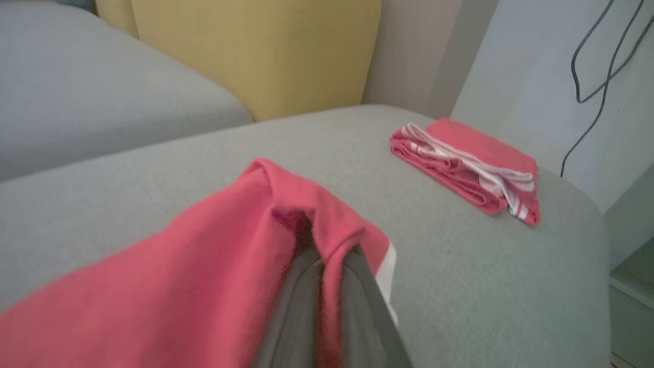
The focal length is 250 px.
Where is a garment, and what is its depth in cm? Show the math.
Pixel: (473, 164)
Edges: (402, 127), (537, 201)
Span in pixels = sqrt((537 - 402)^2 + (201 - 127)^2) = 154 px
Physical span: about 19.0 cm
Distance = focal length * physical span / span in pixels = 250 * 19.0 / 154 = 30.8 cm
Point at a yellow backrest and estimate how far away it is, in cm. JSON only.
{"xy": [282, 50], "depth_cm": 50.4}
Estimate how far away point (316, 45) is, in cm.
52.0
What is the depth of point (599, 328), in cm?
20.1
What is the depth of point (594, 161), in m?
0.652
